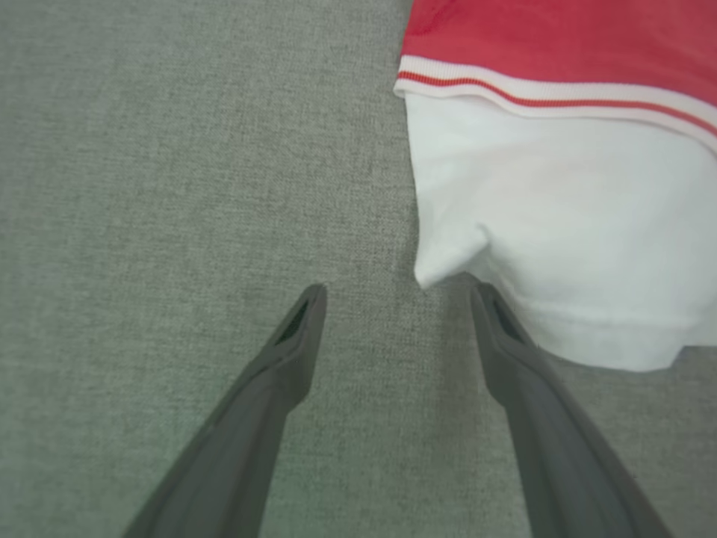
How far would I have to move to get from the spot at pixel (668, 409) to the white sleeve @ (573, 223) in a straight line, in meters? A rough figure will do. 0.08 m
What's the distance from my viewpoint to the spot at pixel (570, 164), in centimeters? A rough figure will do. 11 cm
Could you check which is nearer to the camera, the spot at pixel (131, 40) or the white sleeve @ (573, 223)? the white sleeve @ (573, 223)
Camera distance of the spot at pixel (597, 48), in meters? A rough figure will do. 0.13 m
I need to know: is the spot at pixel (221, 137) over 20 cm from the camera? no
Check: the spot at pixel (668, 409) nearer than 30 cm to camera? yes
